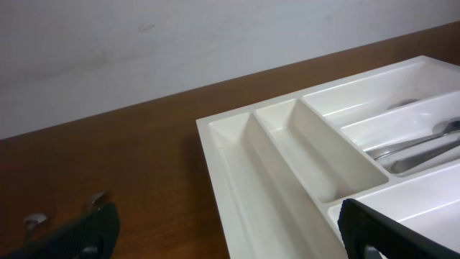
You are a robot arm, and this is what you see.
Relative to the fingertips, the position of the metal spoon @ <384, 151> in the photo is higher.
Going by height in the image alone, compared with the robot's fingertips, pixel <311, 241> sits lower.
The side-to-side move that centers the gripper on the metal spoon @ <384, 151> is 0.211 metres to the right.
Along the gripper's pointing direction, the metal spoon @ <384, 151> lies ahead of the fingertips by 0.202 metres.
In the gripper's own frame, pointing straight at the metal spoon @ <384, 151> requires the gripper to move down.
